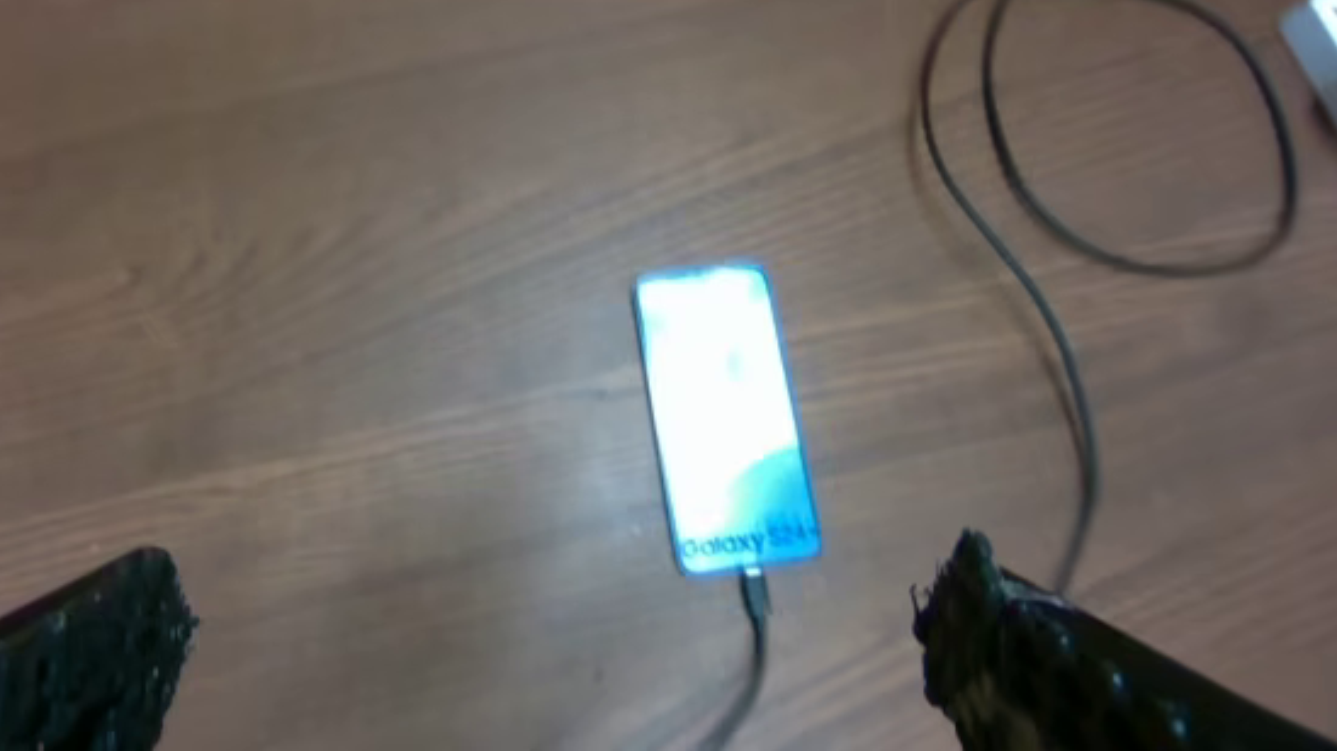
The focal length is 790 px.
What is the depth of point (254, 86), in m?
0.463
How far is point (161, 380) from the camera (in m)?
0.415
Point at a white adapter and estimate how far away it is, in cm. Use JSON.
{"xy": [1311, 47], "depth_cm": 49.2}
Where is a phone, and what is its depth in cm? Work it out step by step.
Location: (718, 382)
Edge pixels: (700, 267), (751, 567)
Size in the image = sqrt((751 - 700)^2 + (567 - 267)^2) = 304 px
Actual size ≈ 15.9 cm
Depth = focal length * actual size / size in the image = 790 * 15.9 / 304 = 41.3 cm
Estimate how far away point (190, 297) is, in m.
0.428
